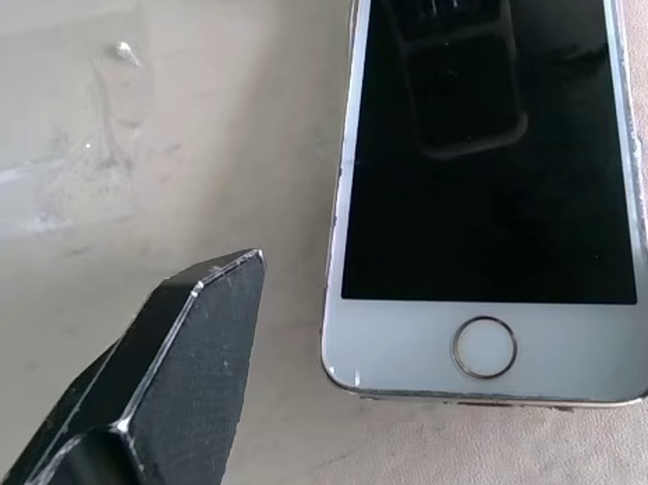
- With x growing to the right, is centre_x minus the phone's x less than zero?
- yes
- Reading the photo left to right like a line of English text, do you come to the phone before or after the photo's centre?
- after
